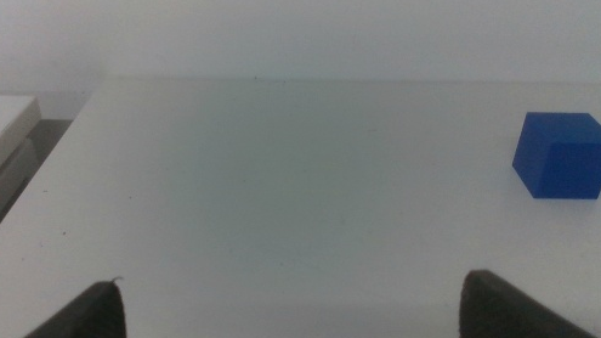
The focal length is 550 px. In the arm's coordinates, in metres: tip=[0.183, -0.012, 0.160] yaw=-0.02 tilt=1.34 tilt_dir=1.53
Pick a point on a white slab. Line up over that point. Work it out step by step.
White slab: at (292, 207)
Spot straight below the gripper: below the picture
Offset right in the picture: about 0.019 m
Offset up in the picture: about 0.247 m
Picture right, in the arm's axes = (cos(yaw), sin(yaw)) = (cos(-0.02), sin(-0.02)) = (1.000, -0.020)
Picture up, in the arm's axes = (-sin(yaw), cos(yaw)) = (0.020, 1.000)
Move = offset right * picture right + offset up * picture up = 0.019 * (1.000, -0.020) + 0.247 * (0.020, 1.000) = (0.024, 0.247) m
Goal = tip + move = (0.183, -0.012) + (0.024, 0.247) = (0.207, 0.235) m
Distance to move = sqrt(0.024^2 + 0.247^2) = 0.248 m
Lined up to begin with (within 0.02 m)? 0.248 >= 0.02, so no
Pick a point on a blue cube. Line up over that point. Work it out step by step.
Blue cube: at (567, 146)
Spot straight below the gripper: below the picture
Offset right in the picture: about 0.216 m
Offset up in the picture: about 0.259 m
Picture right, in the arm's axes = (cos(yaw), sin(yaw)) = (cos(-0.02), sin(-0.02)) = (1.000, -0.020)
Picture up, in the arm's axes = (-sin(yaw), cos(yaw)) = (0.020, 1.000)
Move = offset right * picture right + offset up * picture up = 0.216 * (1.000, -0.020) + 0.259 * (0.020, 1.000) = (0.221, 0.255) m
Goal = tip + move = (0.183, -0.012) + (0.221, 0.255) = (0.404, 0.243) m
Distance to move = sqrt(0.221^2 + 0.255^2) = 0.337 m
Lined up to begin with (within 0.02 m)? 0.337 >= 0.02, so no
